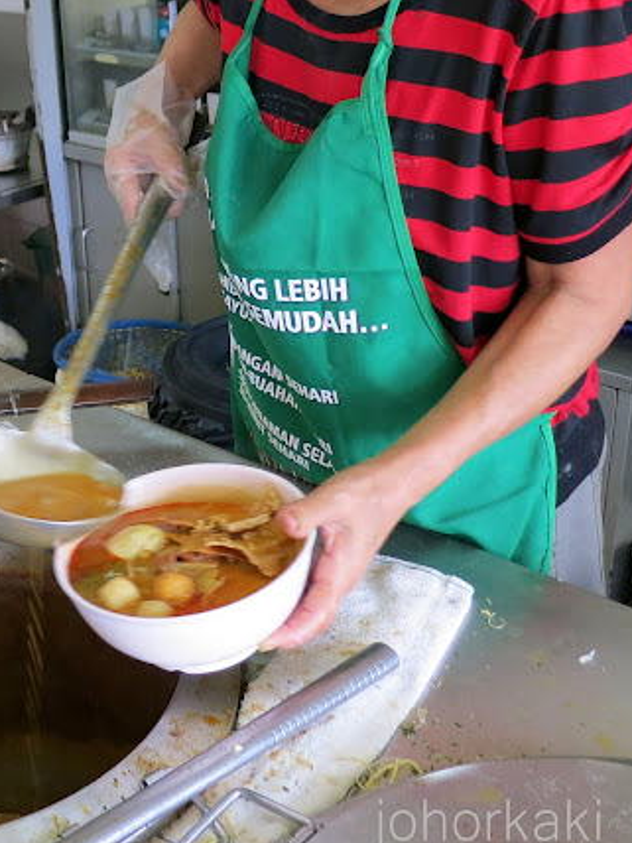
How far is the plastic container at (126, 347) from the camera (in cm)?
303.9
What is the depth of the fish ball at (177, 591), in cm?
87.5
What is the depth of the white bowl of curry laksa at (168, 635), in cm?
90.2
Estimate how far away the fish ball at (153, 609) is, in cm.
84.4
